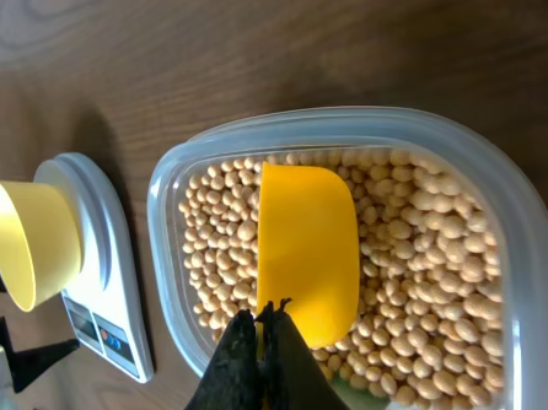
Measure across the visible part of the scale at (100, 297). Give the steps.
Physical size ≈ 22.1 cm
Edges: (69, 152), (120, 368)
Apparent size = √((120 - 69)² + (368 - 152)²) = 222 px
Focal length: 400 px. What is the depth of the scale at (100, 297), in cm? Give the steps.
Depth = focal length · physical size / apparent size = 400 · 22.1 / 222 = 39.8 cm
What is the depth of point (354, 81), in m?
0.188
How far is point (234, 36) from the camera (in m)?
0.234
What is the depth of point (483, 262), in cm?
11.5
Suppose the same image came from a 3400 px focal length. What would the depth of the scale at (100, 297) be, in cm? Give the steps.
Depth = focal length · physical size / apparent size = 3400 · 22.1 / 222 = 338.5 cm
